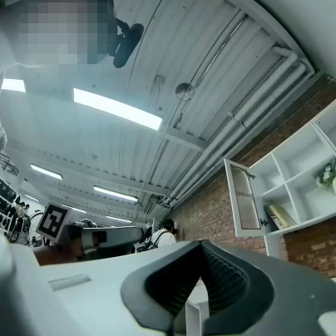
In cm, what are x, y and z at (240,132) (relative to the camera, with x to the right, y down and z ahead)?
(89.1, -47.2, 138.8)

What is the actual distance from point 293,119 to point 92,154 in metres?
3.483

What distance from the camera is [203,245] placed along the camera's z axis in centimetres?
9.0

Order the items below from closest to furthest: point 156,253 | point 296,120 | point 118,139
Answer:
point 156,253 → point 296,120 → point 118,139

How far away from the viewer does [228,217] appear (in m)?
1.466

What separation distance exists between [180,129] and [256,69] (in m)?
1.362

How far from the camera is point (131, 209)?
4.831 metres

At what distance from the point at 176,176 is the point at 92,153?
1957 millimetres

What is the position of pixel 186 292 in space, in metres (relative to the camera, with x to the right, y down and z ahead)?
(0.008, 0.097, 0.072)

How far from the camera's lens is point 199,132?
197.8cm

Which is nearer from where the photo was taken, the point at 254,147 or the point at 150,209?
the point at 254,147

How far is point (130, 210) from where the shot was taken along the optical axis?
487.3cm

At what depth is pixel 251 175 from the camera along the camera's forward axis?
0.992m

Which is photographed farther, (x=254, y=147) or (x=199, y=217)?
(x=199, y=217)

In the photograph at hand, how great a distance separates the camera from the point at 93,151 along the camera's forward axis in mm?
2640

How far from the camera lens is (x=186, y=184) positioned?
253.8cm

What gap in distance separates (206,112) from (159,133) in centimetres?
74.9

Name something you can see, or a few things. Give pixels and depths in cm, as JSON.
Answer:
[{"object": "open shelves", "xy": [310, 180], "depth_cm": 54.7}]
